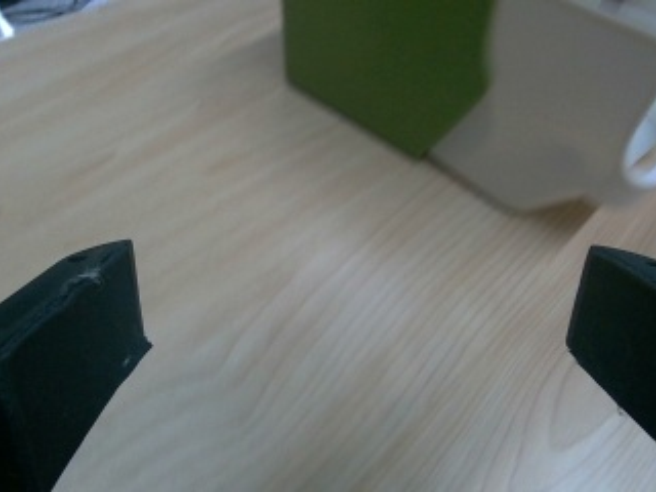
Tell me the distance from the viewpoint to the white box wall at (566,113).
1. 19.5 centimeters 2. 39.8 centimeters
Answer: 1
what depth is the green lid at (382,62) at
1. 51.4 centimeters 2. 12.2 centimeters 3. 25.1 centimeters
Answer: 3
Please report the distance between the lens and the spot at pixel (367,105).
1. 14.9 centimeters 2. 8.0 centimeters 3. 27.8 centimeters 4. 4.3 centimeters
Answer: 3
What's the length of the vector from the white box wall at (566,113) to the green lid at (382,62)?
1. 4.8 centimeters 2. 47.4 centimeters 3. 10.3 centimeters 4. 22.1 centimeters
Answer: 3
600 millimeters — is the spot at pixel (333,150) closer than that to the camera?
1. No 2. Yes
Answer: 2
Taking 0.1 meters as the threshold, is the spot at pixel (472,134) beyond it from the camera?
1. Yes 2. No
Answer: 1
